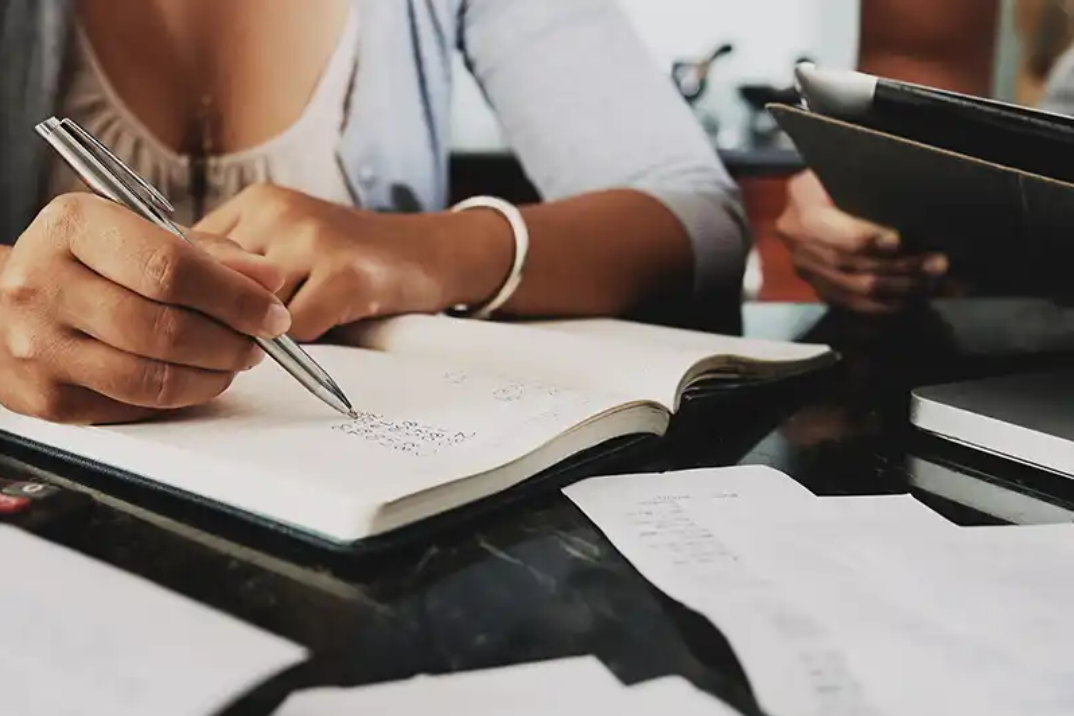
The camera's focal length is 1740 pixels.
- The silver ballpoint pen seen at <159, 211> is how far from the camera, in inches?
- 21.5 inches
- Length of the pen clip seen at <105, 160>, in inches?
- 1.9 inches
- How long is it, the silver ballpoint pen seen at <159, 211>, in inches?
- 5.1 inches
